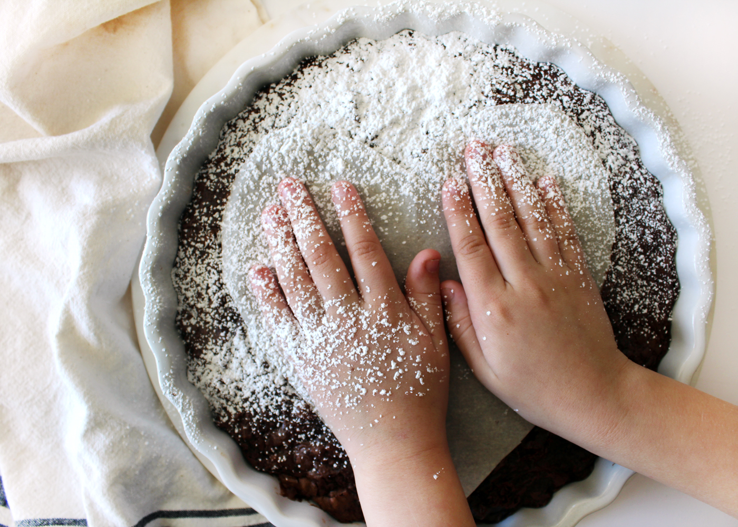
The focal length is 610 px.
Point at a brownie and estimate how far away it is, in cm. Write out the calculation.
Pixel: (298, 425)
Endpoints: (191, 366), (675, 230)
Size in pixels = sqrt((675 - 191)^2 + (366 - 230)^2) = 503 px
Real size ≈ 22.5 cm
Depth = focal length * real size / size in pixels = 610 * 22.5 / 503 = 27.3 cm
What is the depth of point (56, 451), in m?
0.299
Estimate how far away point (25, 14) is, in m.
0.287
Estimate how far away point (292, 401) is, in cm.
27.0
